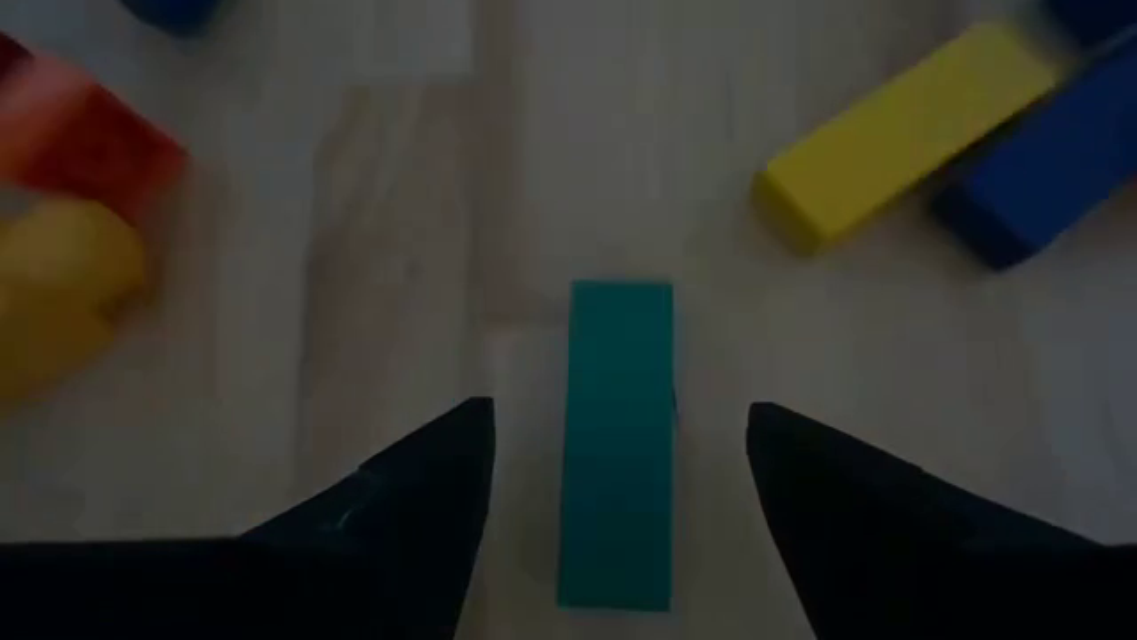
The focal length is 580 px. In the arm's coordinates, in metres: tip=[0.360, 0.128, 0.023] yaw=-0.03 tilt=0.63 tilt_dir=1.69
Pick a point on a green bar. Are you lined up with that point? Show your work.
Green bar: pixel (619, 436)
Going straight down, the gripper lands at: (629, 427)
Error right in the image ≈ -0.003 m
Error up in the image ≈ -0.002 m
Image right, in the arm's axes = (cos(yaw), sin(yaw)) = (cos(-0.03), sin(-0.03)) = (1.000, -0.030)
Image up, in the arm's axes = (-sin(yaw), cos(yaw)) = (0.030, 1.000)
Move = error right * image right + error up * image up = -0.003 * (1.000, -0.030) + (-0.002) * (0.030, 1.000) = (-0.003, -0.002) m
New position = tip + move = (0.360, 0.128) + (-0.003, -0.002) = (0.357, 0.126) m
Length of the move = sqrt((-0.003)^2 + (-0.002)^2) = 0.004 m
Lined up (within 0.02 m)? 0.004 < 0.02, so yes
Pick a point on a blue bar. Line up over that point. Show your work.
Blue bar: pixel (1043, 159)
Going straight down, the gripper lands at: (629, 427)
Error right in the image ≈ 0.100 m
Error up in the image ≈ 0.064 m
Image right, in the arm's axes = (cos(yaw), sin(yaw)) = (cos(-0.03), sin(-0.03)) = (1.000, -0.030)
Image up, in the arm's axes = (-sin(yaw), cos(yaw)) = (0.030, 1.000)
Move = error right * image right + error up * image up = 0.100 * (1.000, -0.030) + 0.064 * (0.030, 1.000) = (0.102, 0.061) m
New position = tip + move = (0.360, 0.128) + (0.102, 0.061) = (0.462, 0.189) m
Length of the move = sqrt(0.102^2 + 0.061^2) = 0.119 m
Lined up already (within 0.02 m)? 0.119 >= 0.02, so no
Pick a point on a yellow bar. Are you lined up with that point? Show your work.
Yellow bar: pixel (898, 130)
Going straight down, the gripper lands at: (629, 427)
Error right in the image ≈ 0.067 m
Error up in the image ≈ 0.072 m
Image right, in the arm's axes = (cos(yaw), sin(yaw)) = (cos(-0.03), sin(-0.03)) = (1.000, -0.030)
Image up, in the arm's axes = (-sin(yaw), cos(yaw)) = (0.030, 1.000)
Move = error right * image right + error up * image up = 0.067 * (1.000, -0.030) + 0.072 * (0.030, 1.000) = (0.069, 0.070) m
New position = tip + move = (0.360, 0.128) + (0.069, 0.070) = (0.429, 0.198) m
Length of the move = sqrt(0.069^2 + 0.070^2) = 0.098 m
Lined up (within 0.02 m)? 0.098 >= 0.02, so no
